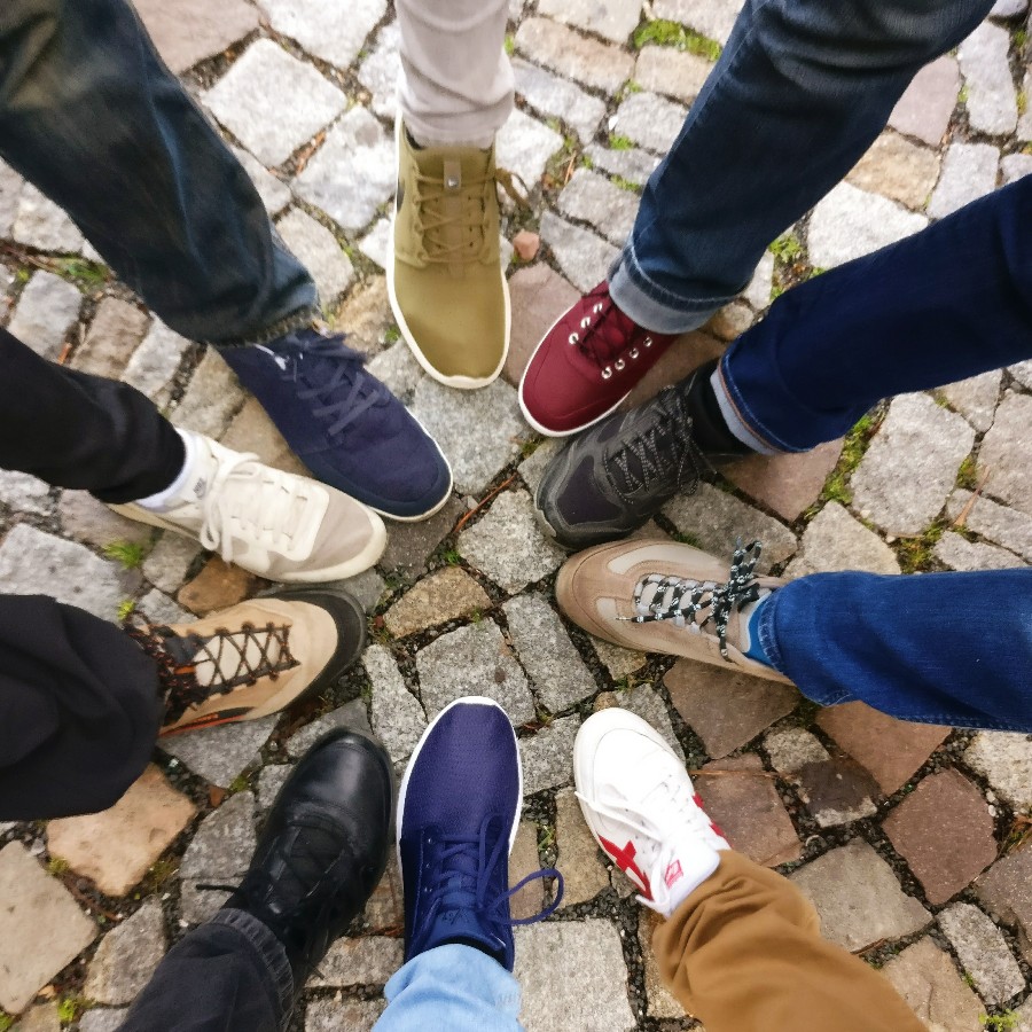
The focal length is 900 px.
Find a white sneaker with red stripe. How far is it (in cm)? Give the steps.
Pixel: (645, 807)
Endpoints: (594, 716), (688, 894)
Span in the image = √((688 - 594)² + (894 - 716)²) = 201 px
Real span ≈ 17.1 cm
Distance from the camera = focal length × real span / span in the image = 900 × 17.1 / 201 = 76.6 cm
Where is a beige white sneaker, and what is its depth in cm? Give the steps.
Pixel: (267, 518)
Endpoints: (111, 507), (382, 550)
Span in the image = √((382 - 111)² + (550 - 507)²) = 274 px
Real span ≈ 23.5 cm
Distance from the camera = focal length × real span / span in the image = 900 × 23.5 / 274 = 77.2 cm
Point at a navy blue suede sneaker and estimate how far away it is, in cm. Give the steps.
Pixel: (462, 834)
Endpoints: (460, 944), (467, 698)
Span in the image = √((467 - 460)² + (944 - 698)²) = 246 px
Real span ≈ 21.2 cm
Distance from the camera = focal length × real span / span in the image = 900 × 21.2 / 246 = 77.6 cm
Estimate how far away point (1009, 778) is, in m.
0.792
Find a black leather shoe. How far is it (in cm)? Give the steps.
Pixel: (321, 847)
Endpoints: (294, 985), (362, 735)
Span in the image = √((362 - 294)² + (985 - 735)²) = 259 px
Real span ≈ 21.6 cm
Distance from the camera = focal length × real span / span in the image = 900 × 21.6 / 259 = 75.1 cm
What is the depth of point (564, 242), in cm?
86.3
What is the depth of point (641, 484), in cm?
78.1
